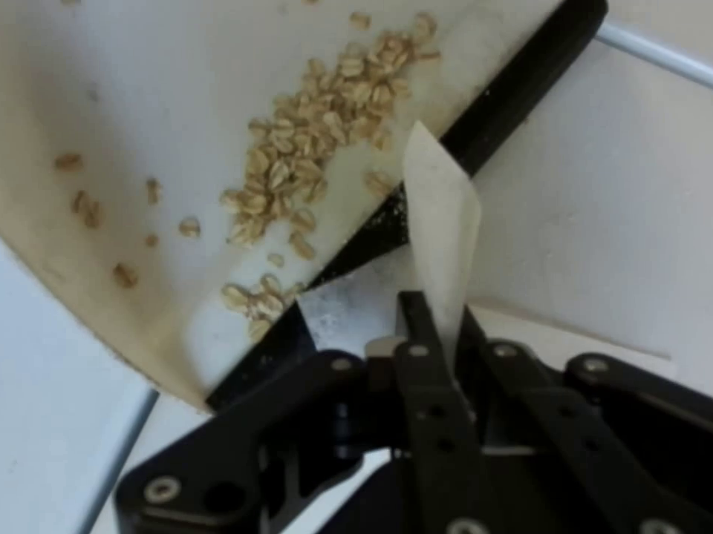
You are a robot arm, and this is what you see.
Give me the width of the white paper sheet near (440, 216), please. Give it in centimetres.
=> About 1.9 centimetres.
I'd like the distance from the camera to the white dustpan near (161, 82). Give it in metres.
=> About 0.190 metres.
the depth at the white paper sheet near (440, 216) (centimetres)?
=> About 16.0 centimetres.
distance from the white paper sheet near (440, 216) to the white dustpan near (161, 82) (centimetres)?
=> About 10.8 centimetres.
